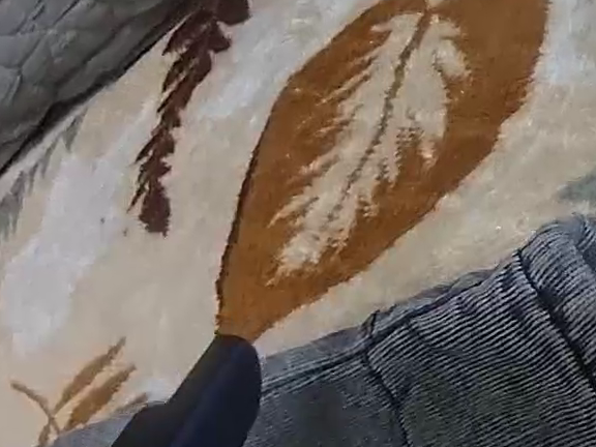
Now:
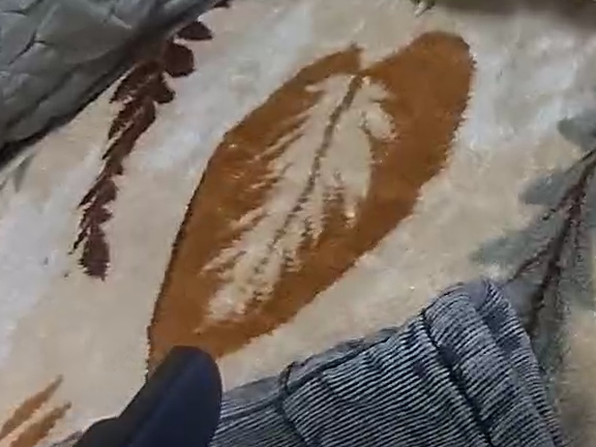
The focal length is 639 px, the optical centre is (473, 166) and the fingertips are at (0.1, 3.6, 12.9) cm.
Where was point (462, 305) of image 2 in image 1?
[561, 244]
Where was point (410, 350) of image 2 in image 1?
[507, 292]
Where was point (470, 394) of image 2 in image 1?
[572, 337]
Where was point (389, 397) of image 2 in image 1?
[485, 344]
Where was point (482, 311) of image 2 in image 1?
[581, 250]
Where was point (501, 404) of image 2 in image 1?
out of view
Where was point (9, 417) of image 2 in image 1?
[70, 383]
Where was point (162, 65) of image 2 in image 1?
[216, 14]
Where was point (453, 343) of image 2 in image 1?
[554, 283]
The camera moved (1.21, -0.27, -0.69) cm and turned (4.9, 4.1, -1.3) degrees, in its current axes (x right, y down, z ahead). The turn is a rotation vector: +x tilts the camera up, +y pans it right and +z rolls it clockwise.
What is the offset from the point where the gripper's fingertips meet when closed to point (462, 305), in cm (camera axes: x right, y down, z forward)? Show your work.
In image 1: (561, 244)
Lens distortion: small
Corrected for the turn = (561, 244) rotated by (-4.9, -4.1, 1.3) degrees = (513, 301)
Disparity in x = 513 - 462 = 51 px
Pixels from centre = 513 - 473 = 40 px
Depth = (focal length · move right - pixels from centre · move ahead) / disparity = (639 · 1.21 - 40 · (-0.69)) / 51 = (773.19 - (-27.6)) / 51 = 800.79 / 51 = 15.7 cm
Right of the camera = (x - centre x) · depth / focal length = (462 - 473) · 15.7 / 639 = -0.3 cm
Down from the camera = (y - centre y) · depth / focal length = (305 - 166) · 15.7 / 639 = 3.4 cm
From the fingertips = (right, down, depth) - fingertips = (-0.3, 3.4, 15.7) - (0.1, 3.6, 12.9) = (-0.4, -0.2, 2.8) cm
Would closing now pinch that exact spot? no
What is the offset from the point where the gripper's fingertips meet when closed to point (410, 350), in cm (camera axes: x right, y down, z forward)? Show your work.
In image 1: (507, 292)
Lens distortion: small
Corrected for the turn = (507, 292) rotated by (-4.9, -4.1, 1.3) degrees = (458, 350)
Disparity in x = 458 - 410 = 48 px
Pixels from centre = 458 - 473 = -15 px
Depth = (focal length · move right - pixels from centre · move ahead) / disparity = (639 · 1.21 - (-15) · (-0.69)) / 48 = (773.19 - 10.35) / 48 = 762.84 / 48 = 15.9 cm
Right of the camera = (x - centre x) · depth / focal length = (410 - 473) · 15.9 / 639 = -1.6 cm
Down from the camera = (y - centre y) · depth / focal length = (350 - 166) · 15.9 / 639 = 4.6 cm
From the fingertips = (right, down, depth) - fingertips = (-1.6, 4.6, 15.9) - (0.1, 3.6, 12.9) = (-1.7, 1.0, 3.0) cm
Would closing now pinch that exact spot? no
